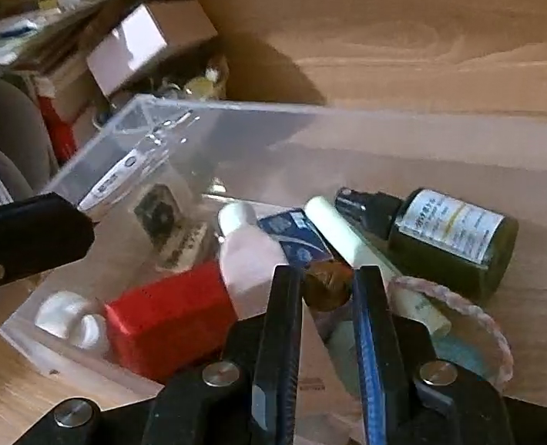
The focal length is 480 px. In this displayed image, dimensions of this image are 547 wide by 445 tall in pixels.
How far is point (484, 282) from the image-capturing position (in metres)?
0.195

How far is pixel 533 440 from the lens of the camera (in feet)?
0.217

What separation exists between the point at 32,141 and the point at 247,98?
179 mm

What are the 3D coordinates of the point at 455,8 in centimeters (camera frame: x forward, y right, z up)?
(27.5, 11.9, 14.0)

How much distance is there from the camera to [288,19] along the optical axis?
326 millimetres

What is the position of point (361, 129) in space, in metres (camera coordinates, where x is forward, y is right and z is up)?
(0.229, 0.043, 0.046)

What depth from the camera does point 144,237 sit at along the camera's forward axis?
0.295 meters

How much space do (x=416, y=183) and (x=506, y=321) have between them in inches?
3.38

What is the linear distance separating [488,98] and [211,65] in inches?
8.04

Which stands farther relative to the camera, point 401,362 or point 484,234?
point 484,234

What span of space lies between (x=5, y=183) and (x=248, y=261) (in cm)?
21.0

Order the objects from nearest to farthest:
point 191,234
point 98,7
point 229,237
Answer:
point 229,237
point 191,234
point 98,7

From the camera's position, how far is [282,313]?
0.103 meters

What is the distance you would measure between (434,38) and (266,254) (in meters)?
0.190

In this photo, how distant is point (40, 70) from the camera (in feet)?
0.977

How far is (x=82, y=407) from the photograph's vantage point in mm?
75

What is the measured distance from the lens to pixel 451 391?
2.97 inches

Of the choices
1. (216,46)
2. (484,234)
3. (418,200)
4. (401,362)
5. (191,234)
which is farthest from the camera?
(216,46)

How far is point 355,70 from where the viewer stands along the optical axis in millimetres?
337

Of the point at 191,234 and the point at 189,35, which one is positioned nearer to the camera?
the point at 191,234

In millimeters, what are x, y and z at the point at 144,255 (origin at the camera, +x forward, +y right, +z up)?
(295, -82, -22)

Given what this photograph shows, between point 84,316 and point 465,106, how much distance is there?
11.33 inches

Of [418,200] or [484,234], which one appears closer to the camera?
[484,234]
